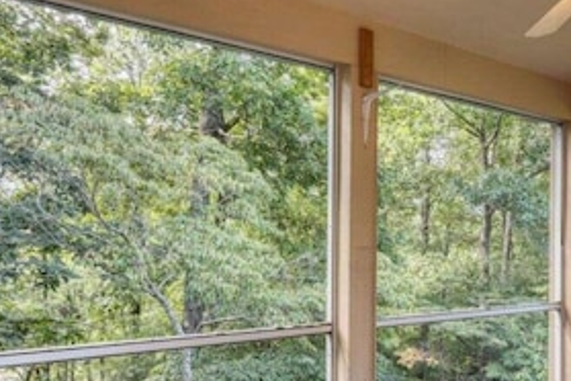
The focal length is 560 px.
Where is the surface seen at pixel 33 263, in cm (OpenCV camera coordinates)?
(-99, 32, 264)

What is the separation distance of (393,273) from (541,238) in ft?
4.35

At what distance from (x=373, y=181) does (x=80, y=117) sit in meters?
1.37

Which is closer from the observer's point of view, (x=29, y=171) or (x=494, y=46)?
(x=29, y=171)

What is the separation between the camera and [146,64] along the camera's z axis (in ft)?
9.91

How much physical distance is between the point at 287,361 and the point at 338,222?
0.81m

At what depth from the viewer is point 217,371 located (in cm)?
303

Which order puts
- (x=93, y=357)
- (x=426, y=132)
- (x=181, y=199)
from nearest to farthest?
(x=93, y=357) < (x=181, y=199) < (x=426, y=132)

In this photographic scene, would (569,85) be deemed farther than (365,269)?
Yes

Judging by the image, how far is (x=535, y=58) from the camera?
3403 mm

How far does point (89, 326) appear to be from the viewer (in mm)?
2719

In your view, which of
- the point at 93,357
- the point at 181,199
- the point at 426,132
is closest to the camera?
the point at 93,357

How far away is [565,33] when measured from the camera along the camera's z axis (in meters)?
2.96

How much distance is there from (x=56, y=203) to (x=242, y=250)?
0.89m

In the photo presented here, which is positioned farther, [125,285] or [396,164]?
[396,164]

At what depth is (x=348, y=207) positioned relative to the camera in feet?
9.67

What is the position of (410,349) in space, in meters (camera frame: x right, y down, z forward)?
(0.79, 1.00, 3.39)

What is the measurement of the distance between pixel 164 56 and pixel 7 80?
2.21ft

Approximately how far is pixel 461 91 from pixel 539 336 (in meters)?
1.93

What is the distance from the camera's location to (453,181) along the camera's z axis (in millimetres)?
3733

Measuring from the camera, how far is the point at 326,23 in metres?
2.94

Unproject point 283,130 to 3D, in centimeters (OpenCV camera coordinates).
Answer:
(2, -33, 331)

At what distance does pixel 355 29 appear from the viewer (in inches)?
118
